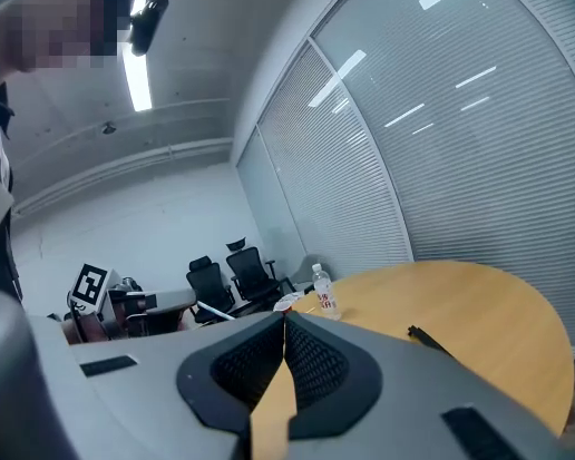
Input: i need the depth for pixel (310, 193)
Output: Roughly 1.45 m from the viewpoint.
Input: Say the depth of pixel (144, 211).
Output: Close to 2.21 m.
Input: Is pixel (301, 111) more in the foreground than pixel (136, 279)?
Output: yep
Input: Report the depth value at pixel (407, 333).
Output: I'd estimate 0.36 m.
